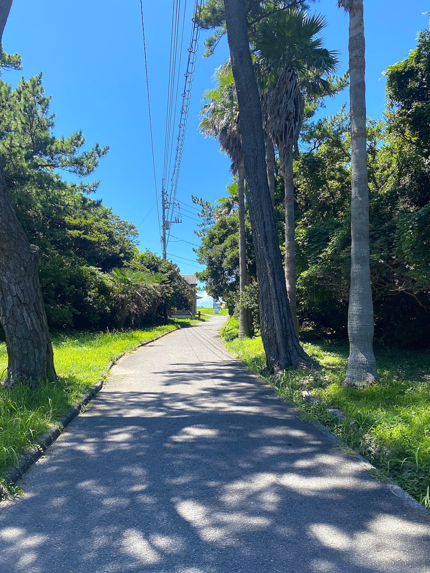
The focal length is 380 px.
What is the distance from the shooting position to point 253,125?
354 inches

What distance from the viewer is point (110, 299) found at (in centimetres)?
2015

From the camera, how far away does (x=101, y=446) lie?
4.61 metres

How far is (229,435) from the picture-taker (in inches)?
196

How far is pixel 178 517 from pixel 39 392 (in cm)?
380

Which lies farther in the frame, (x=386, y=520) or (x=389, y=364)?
(x=389, y=364)

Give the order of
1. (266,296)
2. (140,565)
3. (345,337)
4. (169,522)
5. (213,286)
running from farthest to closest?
(213,286), (345,337), (266,296), (169,522), (140,565)

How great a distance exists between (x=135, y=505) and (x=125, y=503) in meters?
0.10

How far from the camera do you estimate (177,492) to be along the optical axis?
136 inches

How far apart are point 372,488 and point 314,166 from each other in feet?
33.7

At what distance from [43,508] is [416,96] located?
10.5m

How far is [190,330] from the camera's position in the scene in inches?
1151

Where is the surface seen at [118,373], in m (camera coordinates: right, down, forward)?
(-2.37, 2.14, 9.35)

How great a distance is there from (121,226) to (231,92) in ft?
93.5

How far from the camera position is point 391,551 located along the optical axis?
102 inches

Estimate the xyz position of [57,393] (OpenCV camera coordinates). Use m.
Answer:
(-2.47, 1.69, 6.01)

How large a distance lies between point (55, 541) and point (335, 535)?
2029 millimetres

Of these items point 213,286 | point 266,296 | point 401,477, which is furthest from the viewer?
point 213,286

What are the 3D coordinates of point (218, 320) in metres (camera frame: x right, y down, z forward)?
(0.45, 4.96, 54.77)

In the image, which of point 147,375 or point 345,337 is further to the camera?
point 345,337

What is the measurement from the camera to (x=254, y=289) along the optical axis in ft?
51.5

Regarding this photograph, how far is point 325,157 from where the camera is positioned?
1217cm

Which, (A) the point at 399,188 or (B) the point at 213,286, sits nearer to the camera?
(A) the point at 399,188
